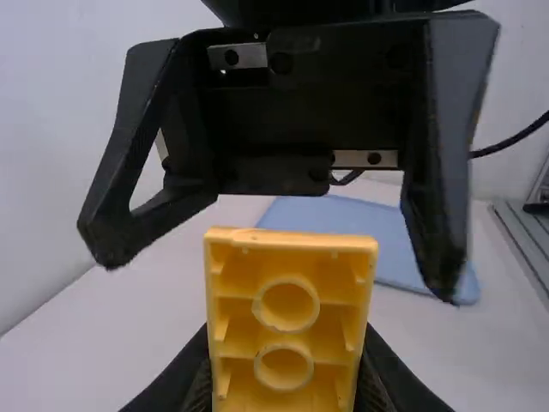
**Question:** How far from the camera would you say the yellow Lego block at pixel 287,335 is? Reply in plain English.
**Answer:** Seen from the camera, the yellow Lego block at pixel 287,335 lies at a depth of 2.9 inches.

**Question:** how far away is point 177,41 from the camera in this shot
Reply in plain English.
**Answer:** The camera is separated from point 177,41 by 4.6 inches.

**Question:** Is point 5,266 nearer to the camera than point 514,257, or the other way round? Reply in plain English.
**Answer:** Out of point 514,257 and point 5,266, closest to the camera is point 5,266.

**Question:** Guess how far point 34,125 is from the lens. Reply in plain English.
**Answer:** The estimated depth of point 34,125 from the camera is 15.5 inches.

**Question:** How big is the depth gap between point 51,185 and point 228,280? Reply in plain English.
**Answer:** Point 51,185 is more remote from the camera than point 228,280 by 14.1 inches.

